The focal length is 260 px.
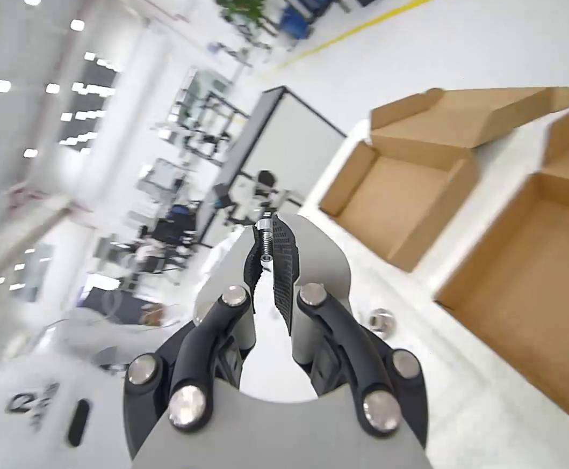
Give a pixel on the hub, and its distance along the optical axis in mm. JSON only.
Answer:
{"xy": [381, 320], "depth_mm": 459}

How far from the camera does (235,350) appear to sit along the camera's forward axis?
0.274ft

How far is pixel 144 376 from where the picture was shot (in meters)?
0.07

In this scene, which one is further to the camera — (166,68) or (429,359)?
(166,68)

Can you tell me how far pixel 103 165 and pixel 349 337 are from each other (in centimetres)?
681.8

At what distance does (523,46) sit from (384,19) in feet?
6.25

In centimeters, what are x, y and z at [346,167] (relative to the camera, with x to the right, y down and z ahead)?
(16.1, -17.9, 69.4)

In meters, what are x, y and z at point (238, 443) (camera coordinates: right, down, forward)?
(-0.010, 0.044, 0.052)

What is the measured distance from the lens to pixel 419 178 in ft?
1.79

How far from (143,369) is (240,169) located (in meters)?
1.03

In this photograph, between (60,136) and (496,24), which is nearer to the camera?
(496,24)

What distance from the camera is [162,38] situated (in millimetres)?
5005

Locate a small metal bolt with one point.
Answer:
(265, 234)

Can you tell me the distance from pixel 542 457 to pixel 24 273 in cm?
738.9

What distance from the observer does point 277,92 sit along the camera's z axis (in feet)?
3.29

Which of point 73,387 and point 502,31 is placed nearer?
point 73,387

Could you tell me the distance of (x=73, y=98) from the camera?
4.88 m

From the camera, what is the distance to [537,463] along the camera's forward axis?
0.24 meters

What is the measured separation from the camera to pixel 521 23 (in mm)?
1216
